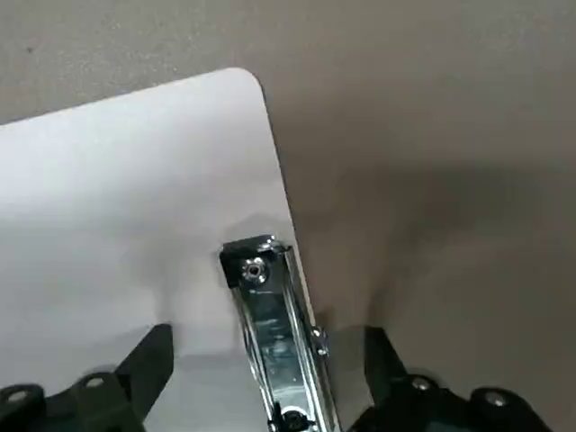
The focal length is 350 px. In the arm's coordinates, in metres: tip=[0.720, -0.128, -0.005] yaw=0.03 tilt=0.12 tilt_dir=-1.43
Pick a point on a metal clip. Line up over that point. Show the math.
Metal clip: pixel (271, 334)
Where the gripper would land: (271, 334)
Gap right in the image ≈ 0.001 m
Gap up in the image ≈ 0.010 m
Image right, in the arm's axes = (cos(yaw), sin(yaw)) = (cos(0.03), sin(0.03)) = (1.000, 0.030)
Image up, in the arm's axes = (-sin(yaw), cos(yaw)) = (-0.030, 1.000)
Move = gap right × image right + gap up × image up = 0.001 × (1.000, 0.030) + 0.010 × (-0.030, 1.000) = (0.001, 0.010) m
New position = tip + move = (0.720, -0.128) + (0.001, 0.010) = (0.721, -0.118) m
Length of the move = √(0.001² + 0.010²) = 0.010 m
Lined up before the move (within 0.02 m)? 0.010 < 0.02, so yes
